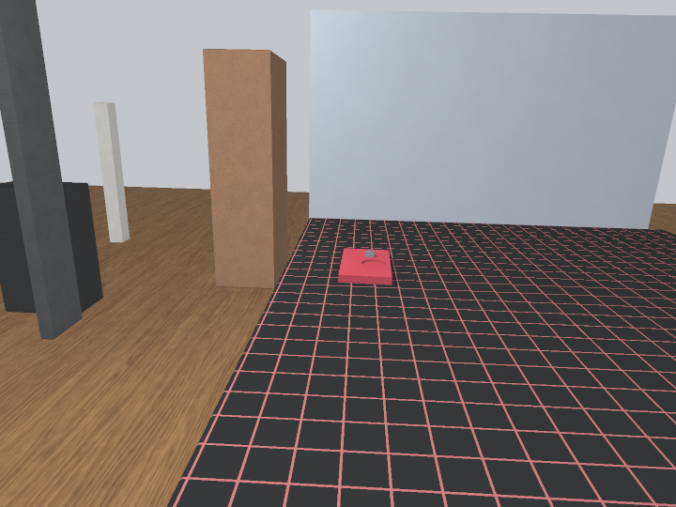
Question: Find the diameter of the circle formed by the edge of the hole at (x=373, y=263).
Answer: Roughly 4.6 centimeters

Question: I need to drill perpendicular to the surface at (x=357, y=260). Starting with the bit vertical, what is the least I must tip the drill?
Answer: Roughly 1 deg

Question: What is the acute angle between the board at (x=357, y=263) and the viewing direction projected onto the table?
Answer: Roughly 4 deg

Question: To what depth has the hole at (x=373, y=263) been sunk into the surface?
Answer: Roughly 0.4 centimeters

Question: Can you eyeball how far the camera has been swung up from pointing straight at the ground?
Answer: Roughly 73 deg

